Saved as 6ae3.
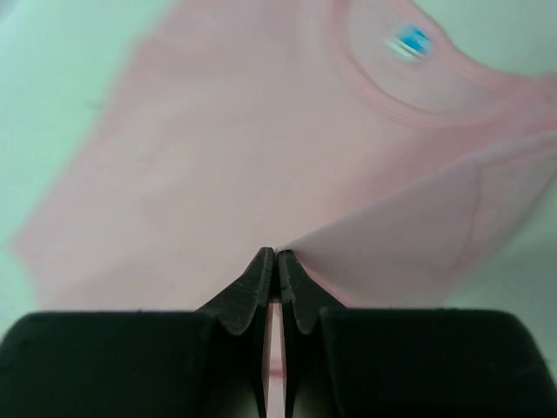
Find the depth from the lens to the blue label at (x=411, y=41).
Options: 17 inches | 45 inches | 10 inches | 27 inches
10 inches
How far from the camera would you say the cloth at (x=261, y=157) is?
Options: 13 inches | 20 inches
13 inches
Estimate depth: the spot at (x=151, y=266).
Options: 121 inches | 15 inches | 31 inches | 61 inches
15 inches
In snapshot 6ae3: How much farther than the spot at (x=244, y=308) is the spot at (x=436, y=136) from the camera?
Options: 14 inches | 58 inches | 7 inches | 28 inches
7 inches
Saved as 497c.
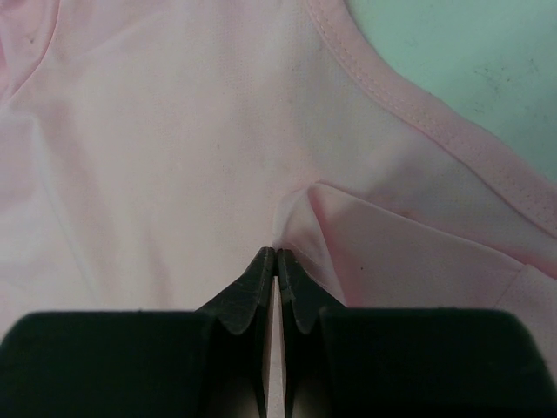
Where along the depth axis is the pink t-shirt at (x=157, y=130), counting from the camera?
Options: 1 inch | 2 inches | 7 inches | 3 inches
7 inches
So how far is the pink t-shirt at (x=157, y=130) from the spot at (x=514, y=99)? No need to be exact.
6 inches.
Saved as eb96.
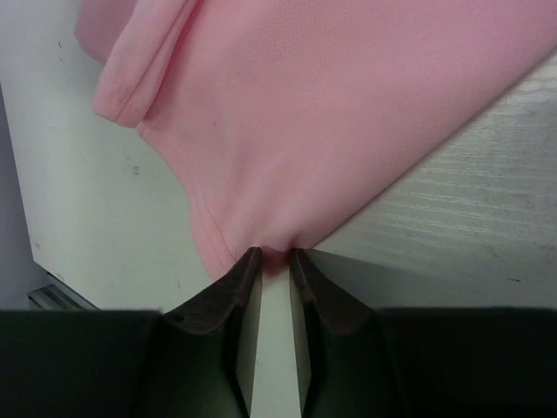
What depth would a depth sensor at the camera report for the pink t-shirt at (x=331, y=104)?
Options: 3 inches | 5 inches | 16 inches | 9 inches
5 inches
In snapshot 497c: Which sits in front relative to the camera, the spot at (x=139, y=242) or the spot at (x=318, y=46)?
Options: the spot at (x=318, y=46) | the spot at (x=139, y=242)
the spot at (x=318, y=46)
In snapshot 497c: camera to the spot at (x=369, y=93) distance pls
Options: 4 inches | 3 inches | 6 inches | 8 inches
6 inches
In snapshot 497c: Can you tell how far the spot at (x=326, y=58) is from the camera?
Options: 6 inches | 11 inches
6 inches
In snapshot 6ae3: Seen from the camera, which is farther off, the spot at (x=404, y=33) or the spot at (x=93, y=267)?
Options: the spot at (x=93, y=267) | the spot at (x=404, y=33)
the spot at (x=93, y=267)
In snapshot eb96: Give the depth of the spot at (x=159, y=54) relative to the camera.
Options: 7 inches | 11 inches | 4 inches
7 inches
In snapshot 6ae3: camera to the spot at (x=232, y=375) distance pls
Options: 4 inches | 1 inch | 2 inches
2 inches
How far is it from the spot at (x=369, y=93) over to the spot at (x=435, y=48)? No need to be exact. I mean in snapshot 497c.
1 inch.
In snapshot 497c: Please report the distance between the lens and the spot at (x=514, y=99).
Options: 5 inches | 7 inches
5 inches
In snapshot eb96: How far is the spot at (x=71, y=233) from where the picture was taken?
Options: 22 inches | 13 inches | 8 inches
13 inches
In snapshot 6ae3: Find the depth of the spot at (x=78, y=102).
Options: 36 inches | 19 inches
19 inches
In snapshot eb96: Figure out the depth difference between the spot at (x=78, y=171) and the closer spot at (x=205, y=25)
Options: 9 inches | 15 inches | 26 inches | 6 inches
6 inches
